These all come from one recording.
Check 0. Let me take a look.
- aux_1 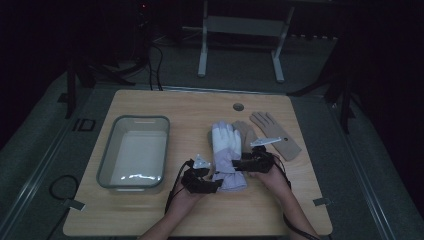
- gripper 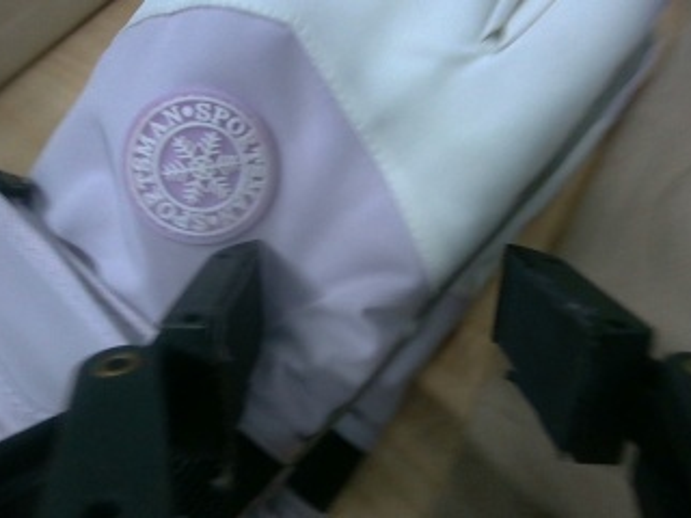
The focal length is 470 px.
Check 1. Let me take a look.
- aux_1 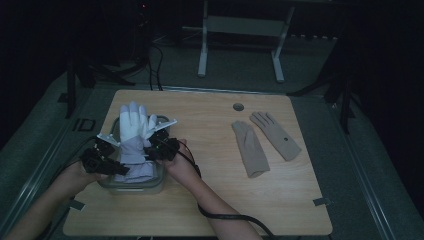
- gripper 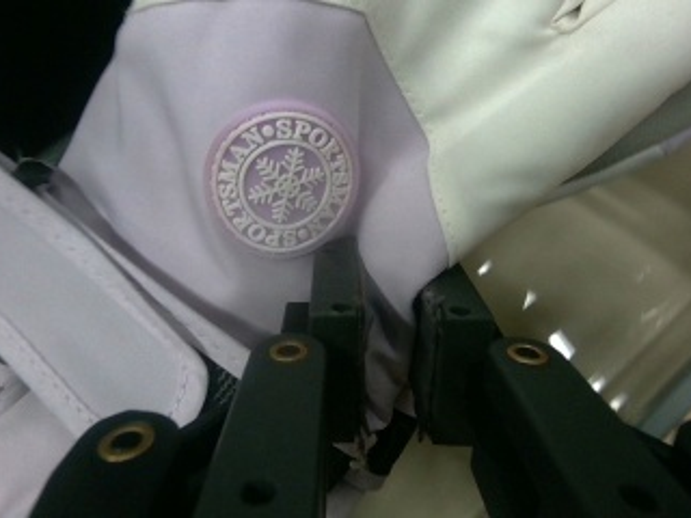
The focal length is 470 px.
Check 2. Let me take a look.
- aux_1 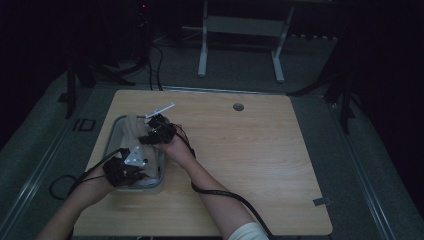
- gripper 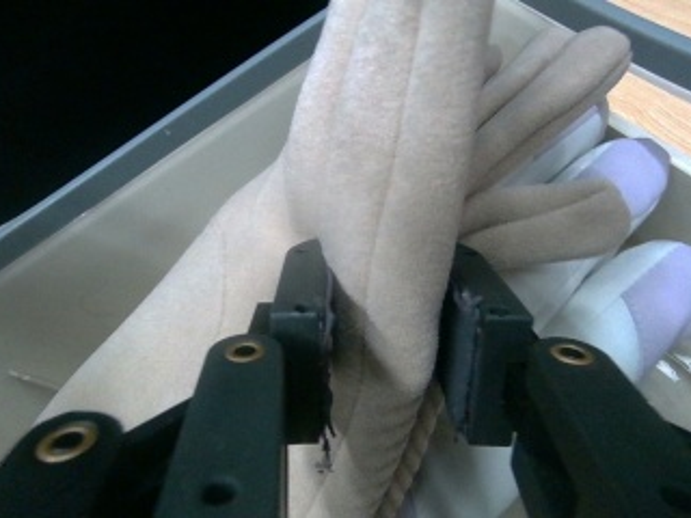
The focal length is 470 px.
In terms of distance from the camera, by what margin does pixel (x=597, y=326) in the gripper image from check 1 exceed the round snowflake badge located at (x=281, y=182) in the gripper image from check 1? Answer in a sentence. Pixel (x=597, y=326) in the gripper image from check 1 is 10.0 cm farther back.
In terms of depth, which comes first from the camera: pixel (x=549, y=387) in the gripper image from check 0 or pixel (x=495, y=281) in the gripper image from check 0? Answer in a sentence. It's pixel (x=549, y=387) in the gripper image from check 0.
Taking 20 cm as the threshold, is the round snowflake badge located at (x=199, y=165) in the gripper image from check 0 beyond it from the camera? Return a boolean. False
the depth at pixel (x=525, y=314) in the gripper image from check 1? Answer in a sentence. It's about 19.3 cm away.
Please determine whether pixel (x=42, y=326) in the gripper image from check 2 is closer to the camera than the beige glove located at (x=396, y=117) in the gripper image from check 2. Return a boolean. False
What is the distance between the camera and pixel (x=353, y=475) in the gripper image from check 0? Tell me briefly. Depth: 11.5 cm.
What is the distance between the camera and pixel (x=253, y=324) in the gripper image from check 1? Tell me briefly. Depth: 9.3 cm.
